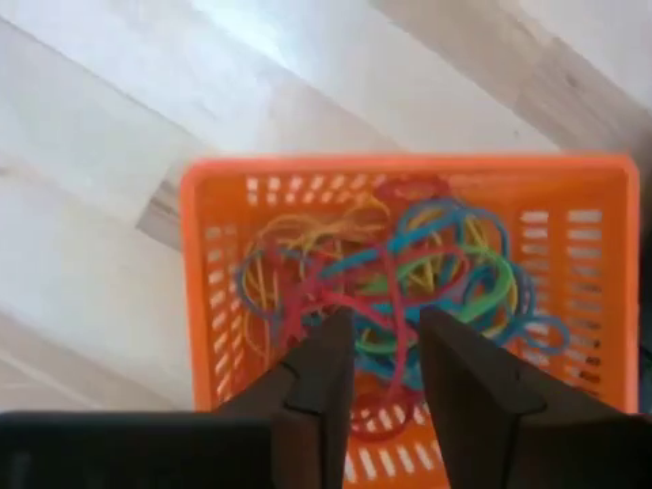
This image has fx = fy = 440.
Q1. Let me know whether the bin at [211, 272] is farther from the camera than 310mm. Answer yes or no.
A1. No

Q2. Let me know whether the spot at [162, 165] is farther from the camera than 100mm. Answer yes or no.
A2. Yes

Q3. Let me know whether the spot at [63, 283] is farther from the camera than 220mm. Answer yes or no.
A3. No

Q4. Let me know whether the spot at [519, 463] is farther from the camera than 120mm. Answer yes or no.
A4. No

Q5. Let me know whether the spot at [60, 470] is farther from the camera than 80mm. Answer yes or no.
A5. No

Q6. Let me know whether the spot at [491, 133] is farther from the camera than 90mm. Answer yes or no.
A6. Yes

